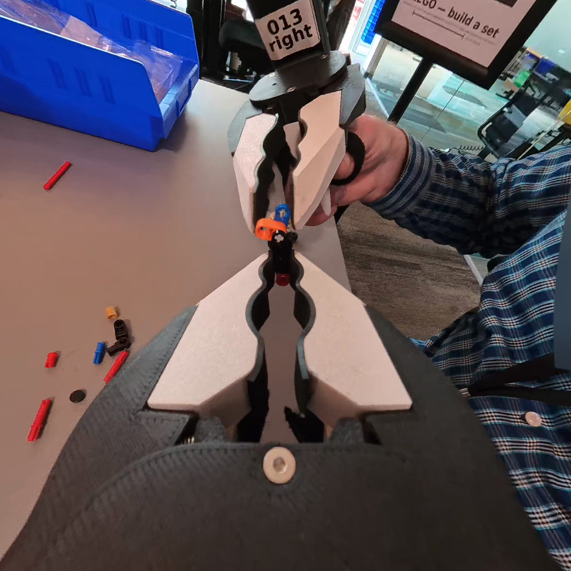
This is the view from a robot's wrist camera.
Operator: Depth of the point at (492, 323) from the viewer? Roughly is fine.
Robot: That's 10 inches.
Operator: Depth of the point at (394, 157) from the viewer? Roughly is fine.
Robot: That's 9 inches.
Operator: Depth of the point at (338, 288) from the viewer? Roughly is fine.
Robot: That's 4 inches.
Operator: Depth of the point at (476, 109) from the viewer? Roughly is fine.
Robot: That's 139 inches.
